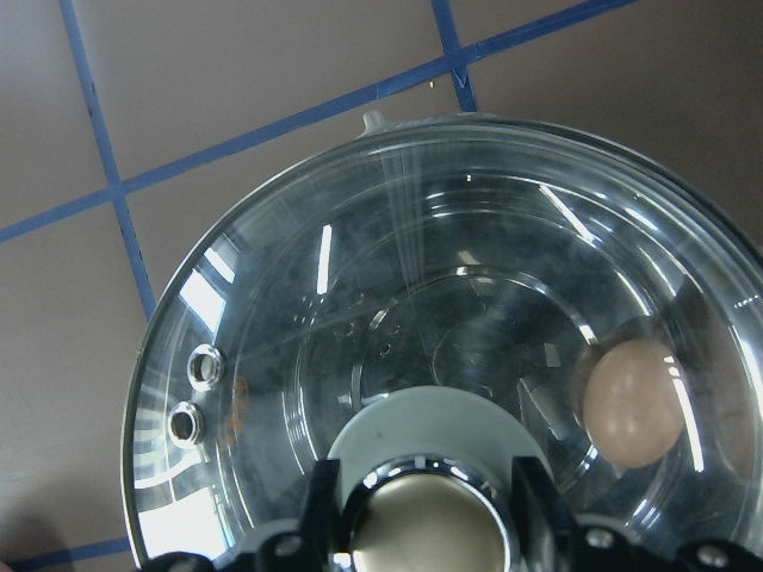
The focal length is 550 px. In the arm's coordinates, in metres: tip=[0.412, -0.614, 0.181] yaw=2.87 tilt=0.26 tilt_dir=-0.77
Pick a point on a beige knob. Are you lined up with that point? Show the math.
Beige knob: pixel (425, 524)
Where the gripper would land: (426, 489)
Gap right in the picture ≈ 0.003 m
Gap up in the picture ≈ -0.001 m
Picture right, in the arm's axes = (cos(yaw), sin(yaw)) = (cos(2.87), sin(2.87)) = (-0.963, 0.268)
Picture up, in the arm's axes = (-sin(yaw), cos(yaw)) = (-0.268, -0.963)
Move = gap right × picture right + gap up × picture up = 0.003 × (-0.963, 0.268) + (-0.001) × (-0.268, -0.963) = (-0.003, 0.002) m
Target = tip + move = (0.412, -0.614) + (-0.003, 0.002) = (0.409, -0.612) m
Distance to move = √((-0.003)² + 0.002²) = 0.004 m
Lined up (within 0.02 m)? 0.004 < 0.02, so yes
